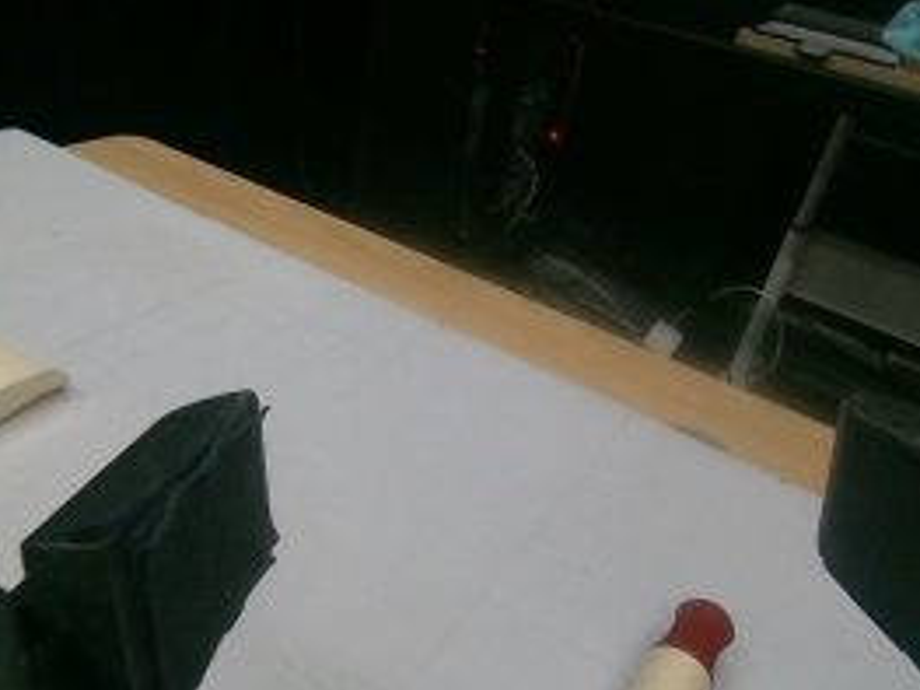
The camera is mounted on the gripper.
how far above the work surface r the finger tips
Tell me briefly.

The fingertips are 151 millimetres off the work surface.

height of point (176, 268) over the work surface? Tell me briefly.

Relative to the work surface, the height of point (176, 268) is 0 millimetres.

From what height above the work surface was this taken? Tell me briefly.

The camera is 224 millimetres above the work surface.

